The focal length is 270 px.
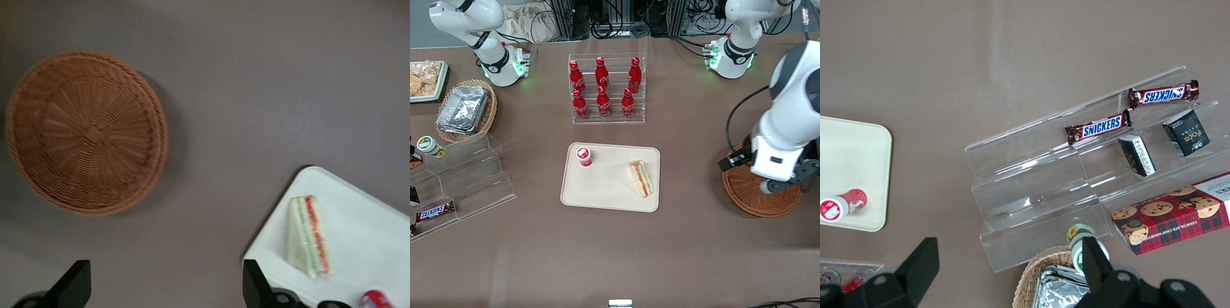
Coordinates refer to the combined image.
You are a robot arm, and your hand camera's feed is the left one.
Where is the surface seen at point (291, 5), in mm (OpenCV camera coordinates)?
(150, -259, 464)

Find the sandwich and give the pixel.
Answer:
(309,235)

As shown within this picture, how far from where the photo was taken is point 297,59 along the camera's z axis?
0.48m

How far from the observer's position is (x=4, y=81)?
50.4 cm

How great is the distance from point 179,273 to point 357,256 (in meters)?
0.37

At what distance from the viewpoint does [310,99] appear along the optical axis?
48.9 centimetres

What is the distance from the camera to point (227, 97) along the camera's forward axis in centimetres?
49.4

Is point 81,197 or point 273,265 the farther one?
point 273,265

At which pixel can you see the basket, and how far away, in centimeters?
(85,133), 50.1 centimeters

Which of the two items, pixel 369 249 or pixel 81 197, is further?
pixel 369 249

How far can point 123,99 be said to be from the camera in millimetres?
485

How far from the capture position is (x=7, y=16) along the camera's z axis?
0.48 m

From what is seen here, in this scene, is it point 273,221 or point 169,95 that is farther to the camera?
point 273,221

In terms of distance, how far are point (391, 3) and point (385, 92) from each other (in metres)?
0.15

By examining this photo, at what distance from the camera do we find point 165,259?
0.56 metres

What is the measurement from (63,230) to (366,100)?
65.3cm

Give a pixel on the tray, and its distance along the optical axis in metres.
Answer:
(382,229), 0.526 metres

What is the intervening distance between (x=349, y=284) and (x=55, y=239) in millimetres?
627

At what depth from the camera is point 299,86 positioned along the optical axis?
486 millimetres

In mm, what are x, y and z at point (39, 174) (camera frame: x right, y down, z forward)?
(-312, 38, 494)
